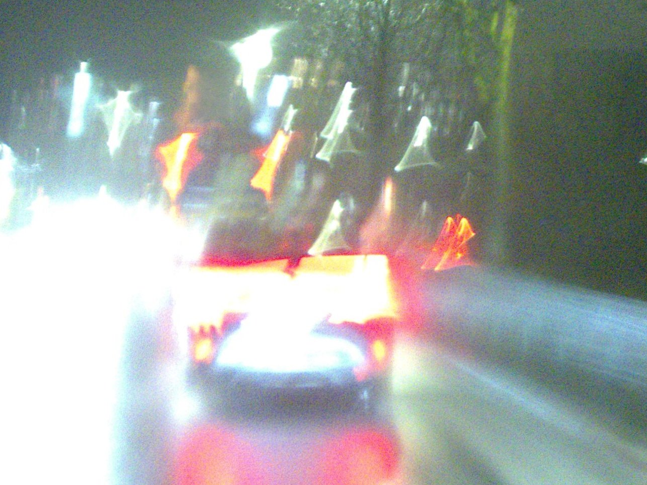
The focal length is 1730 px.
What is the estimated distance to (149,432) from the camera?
42.3ft

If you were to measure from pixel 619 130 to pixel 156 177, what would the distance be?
11.5 metres

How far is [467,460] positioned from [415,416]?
2477mm

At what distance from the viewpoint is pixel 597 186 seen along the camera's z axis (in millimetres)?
44279

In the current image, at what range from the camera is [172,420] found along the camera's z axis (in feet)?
42.1

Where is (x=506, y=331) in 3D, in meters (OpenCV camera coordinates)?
(2.40, 1.16, 22.60)

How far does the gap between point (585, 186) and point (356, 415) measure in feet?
107

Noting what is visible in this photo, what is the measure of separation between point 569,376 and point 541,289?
24.7 meters

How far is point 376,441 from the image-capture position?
1313 centimetres

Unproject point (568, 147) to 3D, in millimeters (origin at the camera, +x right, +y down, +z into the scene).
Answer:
(6512, -2517, 45811)

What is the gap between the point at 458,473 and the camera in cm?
1019

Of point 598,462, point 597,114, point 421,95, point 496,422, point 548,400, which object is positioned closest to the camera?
point 598,462

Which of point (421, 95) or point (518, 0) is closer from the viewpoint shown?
point (518, 0)

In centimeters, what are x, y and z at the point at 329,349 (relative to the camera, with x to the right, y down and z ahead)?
(5, 81, 1317)

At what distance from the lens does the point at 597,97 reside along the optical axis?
42.4 metres

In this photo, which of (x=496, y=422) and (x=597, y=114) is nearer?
(x=496, y=422)

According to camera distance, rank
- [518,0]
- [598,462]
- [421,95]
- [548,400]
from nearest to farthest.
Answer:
[598,462], [548,400], [518,0], [421,95]

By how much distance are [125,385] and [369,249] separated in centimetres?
212

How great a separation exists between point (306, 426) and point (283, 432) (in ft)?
0.59

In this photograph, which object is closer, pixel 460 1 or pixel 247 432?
pixel 247 432

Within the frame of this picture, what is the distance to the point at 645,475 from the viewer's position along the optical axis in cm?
1048

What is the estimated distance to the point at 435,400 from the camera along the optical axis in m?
13.3

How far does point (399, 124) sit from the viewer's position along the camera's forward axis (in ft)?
125
